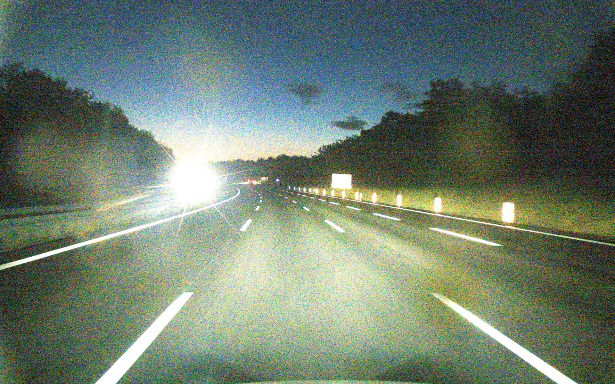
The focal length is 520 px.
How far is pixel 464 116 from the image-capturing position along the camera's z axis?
52.0 metres

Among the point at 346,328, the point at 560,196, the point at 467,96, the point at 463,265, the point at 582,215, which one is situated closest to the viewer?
the point at 346,328

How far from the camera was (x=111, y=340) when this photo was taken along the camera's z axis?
17.1 ft

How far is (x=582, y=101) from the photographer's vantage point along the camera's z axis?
3107 cm

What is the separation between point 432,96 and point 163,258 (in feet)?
183

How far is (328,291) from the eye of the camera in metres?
7.85

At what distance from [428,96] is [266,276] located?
2225 inches

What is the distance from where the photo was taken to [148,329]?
5.62 m

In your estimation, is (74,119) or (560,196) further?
(74,119)

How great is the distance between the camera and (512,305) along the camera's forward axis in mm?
6987

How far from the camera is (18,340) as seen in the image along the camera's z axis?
5179 mm

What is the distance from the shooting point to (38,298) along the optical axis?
7059 mm

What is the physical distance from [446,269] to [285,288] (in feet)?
12.3

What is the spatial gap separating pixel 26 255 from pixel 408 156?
55.3m

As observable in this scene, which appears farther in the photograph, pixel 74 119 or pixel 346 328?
pixel 74 119

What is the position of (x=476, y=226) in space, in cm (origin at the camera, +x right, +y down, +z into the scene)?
(686, 152, 2169)

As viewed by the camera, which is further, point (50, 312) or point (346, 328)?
point (50, 312)

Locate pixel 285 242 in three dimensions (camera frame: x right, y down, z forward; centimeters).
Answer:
(-77, 147, 1487)

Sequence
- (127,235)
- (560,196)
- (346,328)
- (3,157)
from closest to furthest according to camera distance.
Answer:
(346,328)
(127,235)
(560,196)
(3,157)

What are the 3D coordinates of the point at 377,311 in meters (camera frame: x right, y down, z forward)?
(0.83, 1.49, 6.59)

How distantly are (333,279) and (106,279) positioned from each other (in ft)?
12.5

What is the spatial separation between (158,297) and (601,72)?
98.6 feet

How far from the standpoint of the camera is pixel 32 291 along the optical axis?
7672 millimetres
